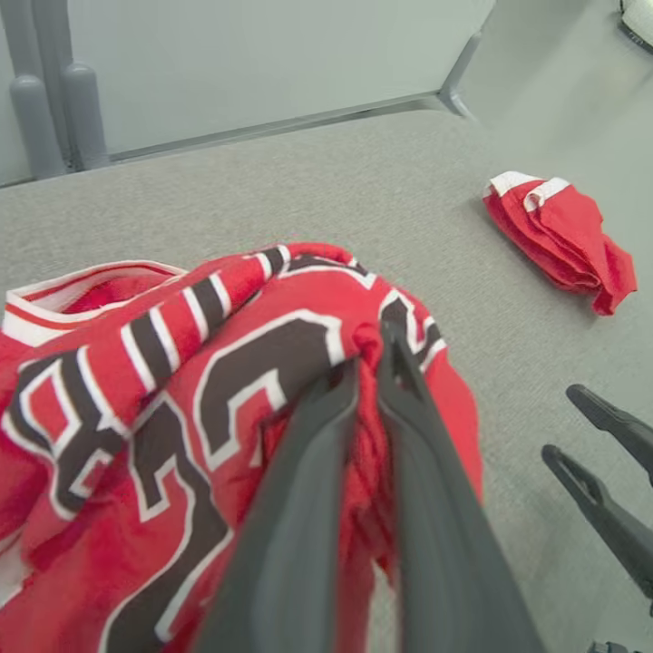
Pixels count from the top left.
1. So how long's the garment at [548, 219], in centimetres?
16.4
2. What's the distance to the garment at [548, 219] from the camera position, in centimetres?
40.9
